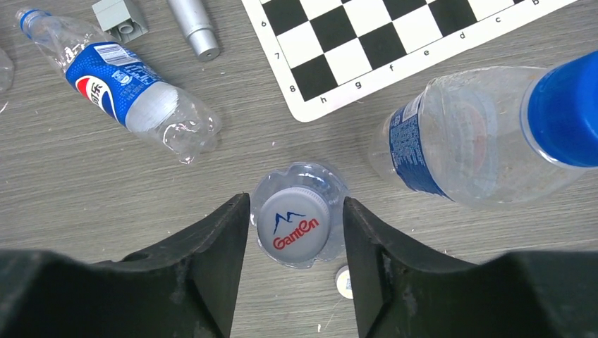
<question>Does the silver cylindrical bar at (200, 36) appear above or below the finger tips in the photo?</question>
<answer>above</answer>
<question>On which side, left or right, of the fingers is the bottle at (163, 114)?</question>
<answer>left</answer>
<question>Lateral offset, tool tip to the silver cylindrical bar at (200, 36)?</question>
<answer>94 millimeters to the left</answer>
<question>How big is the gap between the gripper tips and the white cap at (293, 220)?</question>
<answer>roughly 16 millimeters</answer>
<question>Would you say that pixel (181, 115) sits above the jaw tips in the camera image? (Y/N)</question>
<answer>Y</answer>
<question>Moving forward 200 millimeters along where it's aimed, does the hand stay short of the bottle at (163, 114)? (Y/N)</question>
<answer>N</answer>
